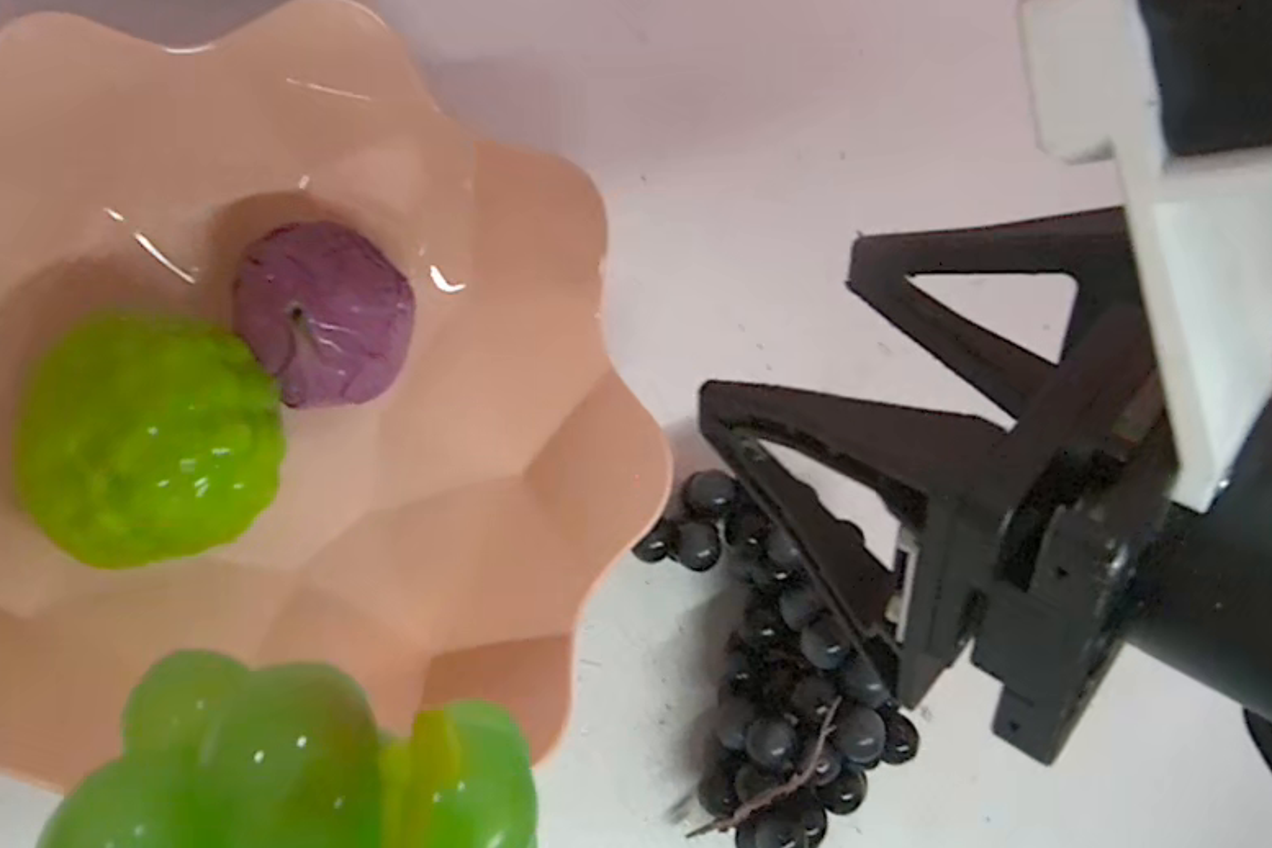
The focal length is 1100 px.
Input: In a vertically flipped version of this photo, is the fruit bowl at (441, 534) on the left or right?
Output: left
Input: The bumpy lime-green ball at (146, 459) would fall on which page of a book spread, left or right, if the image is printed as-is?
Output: left
